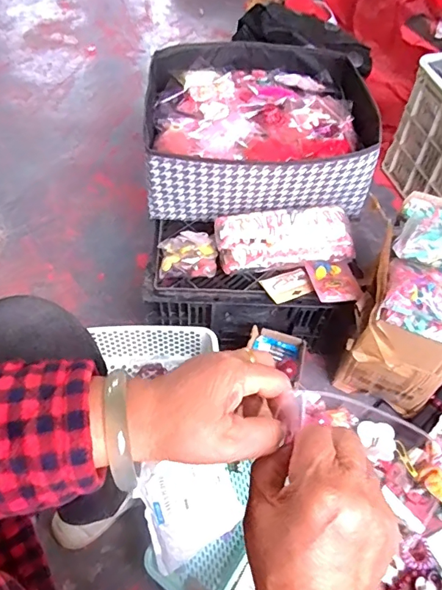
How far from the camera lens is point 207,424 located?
0.270m

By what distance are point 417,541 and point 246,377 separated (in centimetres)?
61.4

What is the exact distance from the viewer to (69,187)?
122.6 centimetres

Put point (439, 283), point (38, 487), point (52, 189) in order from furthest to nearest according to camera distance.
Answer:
point (52, 189)
point (439, 283)
point (38, 487)

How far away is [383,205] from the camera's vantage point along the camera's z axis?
1.262m

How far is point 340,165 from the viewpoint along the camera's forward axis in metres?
0.761

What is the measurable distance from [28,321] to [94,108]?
1.229 meters

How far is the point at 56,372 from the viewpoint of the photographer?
288 mm

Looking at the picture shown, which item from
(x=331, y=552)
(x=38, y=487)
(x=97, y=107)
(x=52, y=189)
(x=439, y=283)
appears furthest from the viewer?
(x=97, y=107)

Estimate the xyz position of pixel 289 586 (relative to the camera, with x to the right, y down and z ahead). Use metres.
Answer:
(0.035, 0.149, 0.236)

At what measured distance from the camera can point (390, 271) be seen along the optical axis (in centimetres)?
71.0

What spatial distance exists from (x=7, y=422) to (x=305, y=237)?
2.010 ft

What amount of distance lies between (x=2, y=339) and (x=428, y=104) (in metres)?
1.063

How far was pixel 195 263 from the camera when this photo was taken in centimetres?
77.8

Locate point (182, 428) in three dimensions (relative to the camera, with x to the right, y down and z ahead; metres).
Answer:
(-0.023, 0.078, 0.272)

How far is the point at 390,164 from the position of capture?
125.9 centimetres

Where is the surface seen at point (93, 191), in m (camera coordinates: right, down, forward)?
(-0.335, -0.272, 1.218)

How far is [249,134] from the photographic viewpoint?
31.28 inches

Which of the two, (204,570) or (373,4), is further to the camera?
(373,4)

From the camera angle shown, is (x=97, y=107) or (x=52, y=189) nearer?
(x=52, y=189)

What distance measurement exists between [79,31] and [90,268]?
1199 mm

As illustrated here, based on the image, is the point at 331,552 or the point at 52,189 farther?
the point at 52,189

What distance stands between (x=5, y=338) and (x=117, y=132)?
1.052 metres
